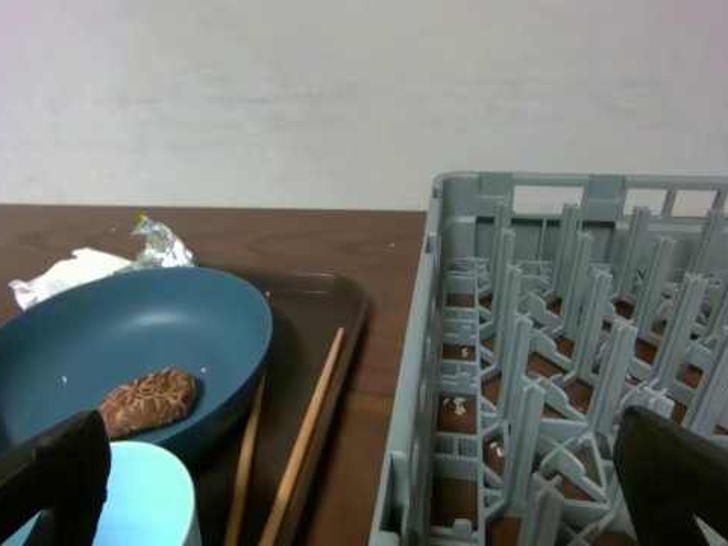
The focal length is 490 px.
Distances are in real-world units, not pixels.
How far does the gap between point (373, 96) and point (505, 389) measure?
388 millimetres

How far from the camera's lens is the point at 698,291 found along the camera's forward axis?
0.29 metres

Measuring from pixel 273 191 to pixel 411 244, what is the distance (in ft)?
0.69

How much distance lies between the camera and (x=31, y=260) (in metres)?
0.55

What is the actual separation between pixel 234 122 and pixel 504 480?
50.9 cm

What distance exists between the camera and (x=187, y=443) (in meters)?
0.27

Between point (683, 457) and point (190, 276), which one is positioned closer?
point (683, 457)

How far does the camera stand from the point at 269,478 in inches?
11.27

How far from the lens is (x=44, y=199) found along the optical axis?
70.2cm

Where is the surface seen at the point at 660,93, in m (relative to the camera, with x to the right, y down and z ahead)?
(0.315, -0.191, 0.517)

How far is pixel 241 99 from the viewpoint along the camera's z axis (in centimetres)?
58.7

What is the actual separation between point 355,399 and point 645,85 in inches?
17.80

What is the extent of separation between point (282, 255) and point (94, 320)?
0.658 feet

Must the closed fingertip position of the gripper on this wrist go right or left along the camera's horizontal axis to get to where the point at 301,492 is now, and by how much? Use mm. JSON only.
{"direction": "left", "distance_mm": 35}

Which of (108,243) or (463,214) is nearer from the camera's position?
(463,214)

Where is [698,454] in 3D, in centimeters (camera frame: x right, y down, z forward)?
(4.9, 2.7, 7.2)

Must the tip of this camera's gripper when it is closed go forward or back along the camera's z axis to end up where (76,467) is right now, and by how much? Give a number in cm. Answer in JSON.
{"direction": "back", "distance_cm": 1.7}

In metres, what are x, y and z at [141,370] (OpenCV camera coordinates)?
(-0.168, 0.074, 0.371)

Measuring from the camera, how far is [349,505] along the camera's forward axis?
10.65 inches

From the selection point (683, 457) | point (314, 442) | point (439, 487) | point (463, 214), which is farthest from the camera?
point (463, 214)

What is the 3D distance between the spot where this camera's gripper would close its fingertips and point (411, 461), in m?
0.10

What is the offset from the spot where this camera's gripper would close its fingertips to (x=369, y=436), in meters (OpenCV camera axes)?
(0.003, 0.069, 0.218)

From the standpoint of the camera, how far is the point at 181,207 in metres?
0.67

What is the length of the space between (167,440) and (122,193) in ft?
1.71

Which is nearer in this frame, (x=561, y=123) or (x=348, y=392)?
(x=348, y=392)

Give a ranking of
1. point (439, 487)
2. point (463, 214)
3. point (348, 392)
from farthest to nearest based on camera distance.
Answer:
1. point (463, 214)
2. point (348, 392)
3. point (439, 487)

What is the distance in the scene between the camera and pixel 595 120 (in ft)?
1.77
